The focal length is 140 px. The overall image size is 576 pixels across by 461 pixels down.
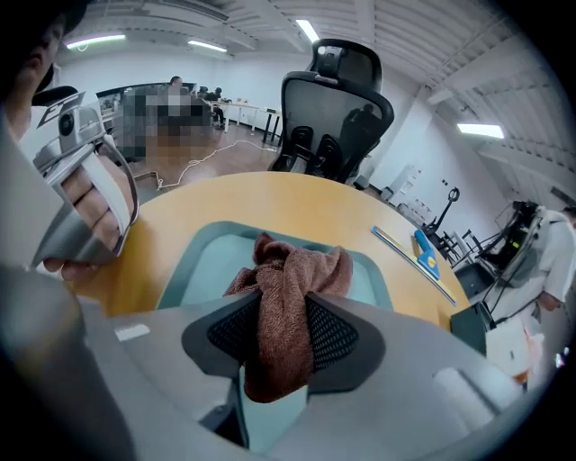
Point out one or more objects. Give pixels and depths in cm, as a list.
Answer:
- bunched brown cloth [286,306]: 9.0 cm

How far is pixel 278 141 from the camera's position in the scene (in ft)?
11.249

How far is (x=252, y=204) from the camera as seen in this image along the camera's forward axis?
0.205m

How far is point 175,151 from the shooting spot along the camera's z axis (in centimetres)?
174.4

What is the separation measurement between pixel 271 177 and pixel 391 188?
3.923m

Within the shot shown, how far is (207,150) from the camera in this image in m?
2.017

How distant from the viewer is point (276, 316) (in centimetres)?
8.5

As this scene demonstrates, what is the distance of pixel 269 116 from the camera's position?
2774 millimetres

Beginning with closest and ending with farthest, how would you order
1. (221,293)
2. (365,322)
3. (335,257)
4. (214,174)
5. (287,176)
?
(365,322), (221,293), (335,257), (287,176), (214,174)

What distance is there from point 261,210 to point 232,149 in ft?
8.848

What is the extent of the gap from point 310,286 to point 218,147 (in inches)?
115.58

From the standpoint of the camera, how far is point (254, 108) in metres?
2.914

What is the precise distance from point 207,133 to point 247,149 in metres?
1.321

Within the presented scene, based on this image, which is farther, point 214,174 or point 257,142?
point 257,142

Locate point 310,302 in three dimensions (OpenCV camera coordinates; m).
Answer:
(0.018, 0.054, 0.089)

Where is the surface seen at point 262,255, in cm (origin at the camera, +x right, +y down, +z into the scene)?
(-2.3, 2.8, 13.2)

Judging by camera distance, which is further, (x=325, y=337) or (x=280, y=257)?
(x=280, y=257)

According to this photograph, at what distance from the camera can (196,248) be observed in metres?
0.124
